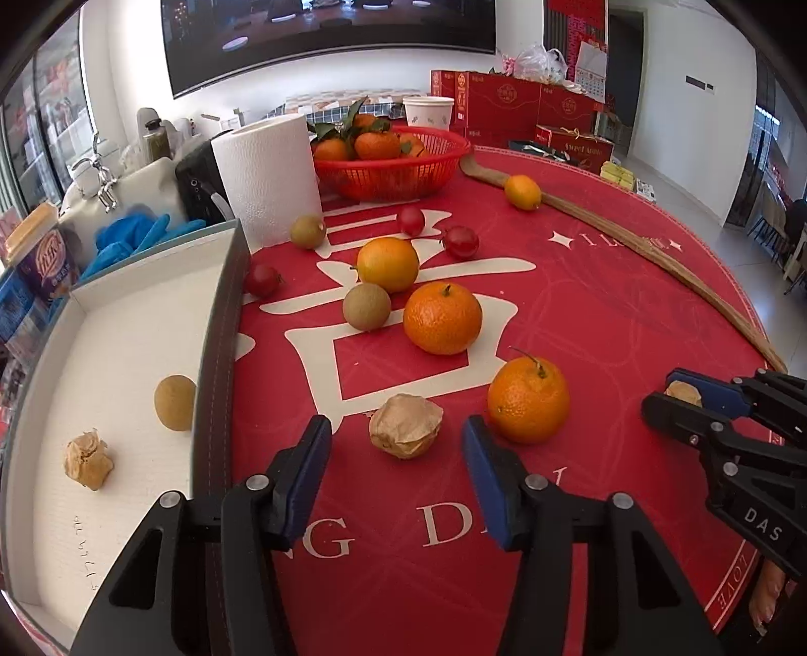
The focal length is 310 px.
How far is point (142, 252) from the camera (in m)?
0.183
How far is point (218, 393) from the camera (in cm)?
12.3
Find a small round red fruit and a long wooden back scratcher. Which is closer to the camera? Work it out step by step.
Small round red fruit: pixel (460, 242), depth ≈ 19.4 cm
Long wooden back scratcher: pixel (469, 165), depth ≈ 31.1 cm
Comparison: 19.4 < 31.1
Closer to the camera: small round red fruit
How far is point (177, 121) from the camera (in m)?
0.219
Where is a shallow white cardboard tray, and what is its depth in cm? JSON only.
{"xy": [130, 329], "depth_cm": 17.4}
